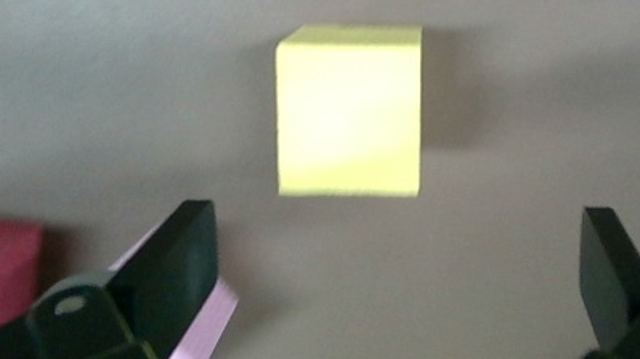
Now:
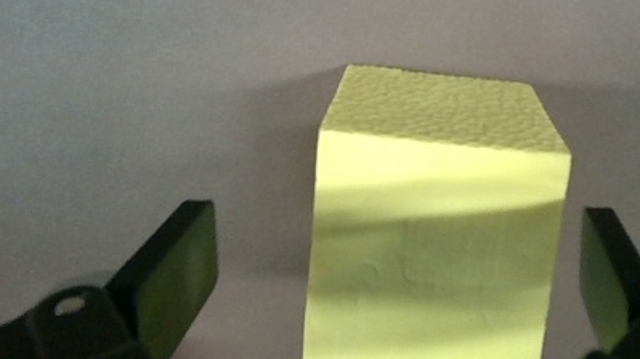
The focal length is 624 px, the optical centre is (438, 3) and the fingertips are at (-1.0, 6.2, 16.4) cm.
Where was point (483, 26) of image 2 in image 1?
out of view
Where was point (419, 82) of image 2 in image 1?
[348, 28]
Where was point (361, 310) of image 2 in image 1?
[312, 155]
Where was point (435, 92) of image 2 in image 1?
[353, 31]
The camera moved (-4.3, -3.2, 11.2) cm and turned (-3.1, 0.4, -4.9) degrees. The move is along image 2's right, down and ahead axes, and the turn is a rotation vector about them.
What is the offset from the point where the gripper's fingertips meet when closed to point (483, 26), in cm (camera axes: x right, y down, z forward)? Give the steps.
In image 1: out of view, so can't triangulate
Depth by eye: about 20.1 cm
Right of the camera = (x - centre x) * depth / focal length = (483 - 438) * 20.1 / 624 = 1.4 cm
Down from the camera = (y - centre y) * depth / focal length = (26 - 3) * 20.1 / 624 = 0.7 cm
From the fingertips = (right, down, depth) - fingertips = (1.4, 0.7, 20.1) - (-1.0, 6.2, 16.4) = (2.4, -5.5, 3.7) cm
Between the fingers? no
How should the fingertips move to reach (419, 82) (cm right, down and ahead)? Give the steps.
In image 1: (348, 28)
Lens distortion: small
Without the rotation = (348, 28) rotated by (3.1, -0.4, 4.9) degrees = (343, -14)
Disparity in y = -14 - 82 = -96 px
Pixels from centre = -14 - 3 = -17 px
Depth = (focal length * move down - pixels from centre * move ahead) / disparity = (624 * (-3.2) - (-17) * 11.2) / (-96) = (-1996.8 - (-190.4)) / (-96) = -1806.4 / (-96) = 18.8 cm
Right of the camera = (x - centre x) * depth / focal length = (419 - 438) * 18.8 / 624 = -0.6 cm
Down from the camera = (y - centre y) * depth / focal length = (82 - 3) * 18.8 / 624 = 2.4 cm
From the fingertips = (right, down, depth) - fingertips = (-0.6, 2.4, 18.8) - (-1.0, 6.2, 16.4) = (0.4, -3.8, 2.4) cm
Between the fingers? no
